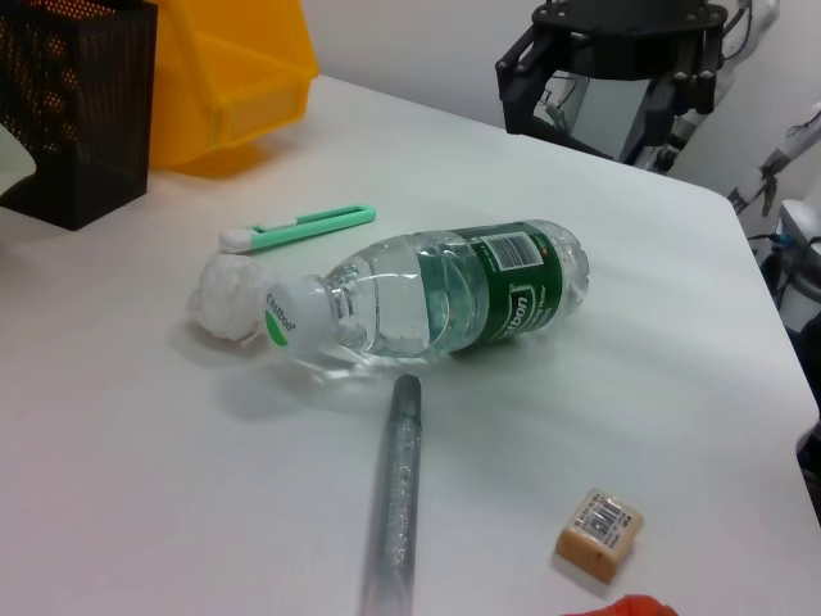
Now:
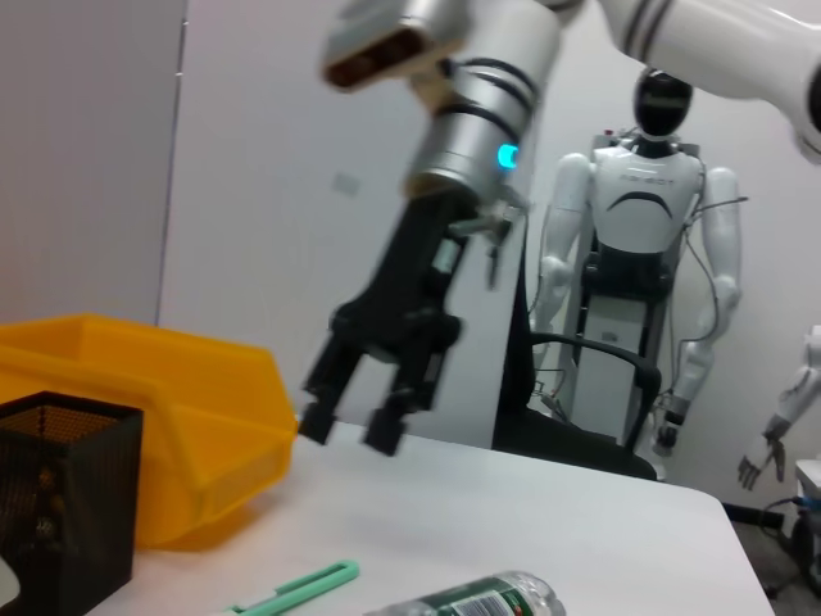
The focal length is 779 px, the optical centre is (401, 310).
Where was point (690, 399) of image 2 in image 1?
[697, 124]
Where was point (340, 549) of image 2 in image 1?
[356, 196]
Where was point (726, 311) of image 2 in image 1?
[758, 31]
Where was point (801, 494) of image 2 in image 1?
[779, 232]
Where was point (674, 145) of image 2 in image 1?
out of view
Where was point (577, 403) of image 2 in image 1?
[582, 118]
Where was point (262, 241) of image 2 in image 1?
out of view
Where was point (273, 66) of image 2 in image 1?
out of view
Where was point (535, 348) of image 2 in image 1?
hidden
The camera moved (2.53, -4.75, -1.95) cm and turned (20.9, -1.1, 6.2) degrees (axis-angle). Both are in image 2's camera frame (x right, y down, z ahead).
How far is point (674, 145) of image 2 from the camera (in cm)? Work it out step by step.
In image 1: out of view, so can't triangulate
Estimated depth ≈ 220.8 cm
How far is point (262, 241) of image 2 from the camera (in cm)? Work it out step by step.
In image 1: out of view, so can't triangulate
Estimated depth ≈ 88.0 cm
